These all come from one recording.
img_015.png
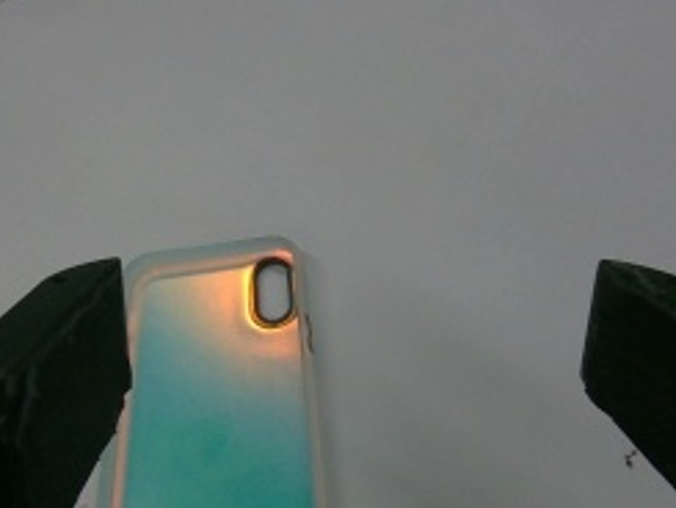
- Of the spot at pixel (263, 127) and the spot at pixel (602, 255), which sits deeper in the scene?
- the spot at pixel (263, 127)
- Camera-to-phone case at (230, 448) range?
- 0.204 m
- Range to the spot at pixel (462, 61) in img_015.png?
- 0.307 m
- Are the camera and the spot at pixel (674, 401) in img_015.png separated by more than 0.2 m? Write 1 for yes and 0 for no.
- 0
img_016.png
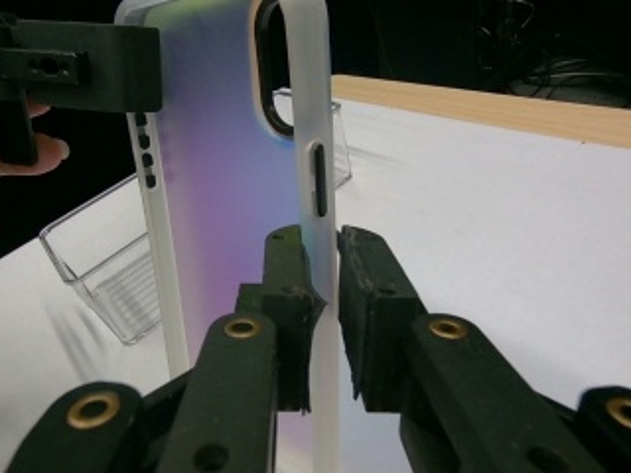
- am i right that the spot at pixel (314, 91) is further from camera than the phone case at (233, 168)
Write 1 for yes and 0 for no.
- 0
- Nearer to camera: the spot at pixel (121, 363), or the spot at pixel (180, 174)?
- the spot at pixel (180, 174)
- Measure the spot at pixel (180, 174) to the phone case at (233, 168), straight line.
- 0.019 m
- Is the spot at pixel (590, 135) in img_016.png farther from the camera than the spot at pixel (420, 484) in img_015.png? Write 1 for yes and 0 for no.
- 1
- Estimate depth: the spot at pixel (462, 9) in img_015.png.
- 0.330 m
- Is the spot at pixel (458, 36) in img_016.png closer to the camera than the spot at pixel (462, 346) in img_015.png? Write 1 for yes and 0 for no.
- 0
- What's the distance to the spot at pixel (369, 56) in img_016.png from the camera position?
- 1.510 m
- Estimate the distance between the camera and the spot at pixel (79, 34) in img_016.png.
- 0.116 m
